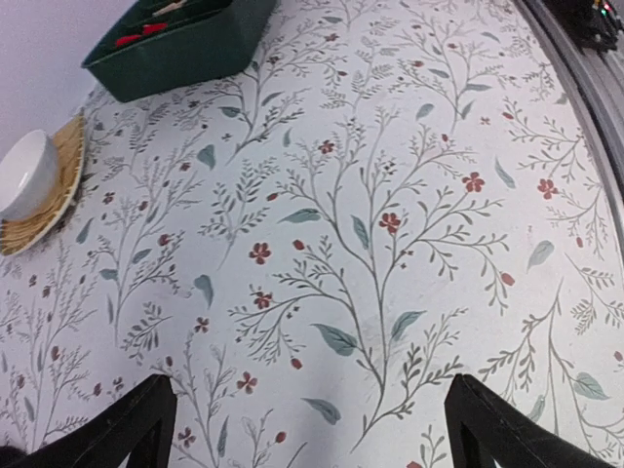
the point at (x=313, y=119) distance from lens = 11.5 inches
depth at the point at (x=482, y=77) = 10.9 inches
farther item, the point at (x=319, y=334) vs the point at (x=324, y=209) = the point at (x=324, y=209)
estimated depth of the point at (x=585, y=197) = 7.9 inches
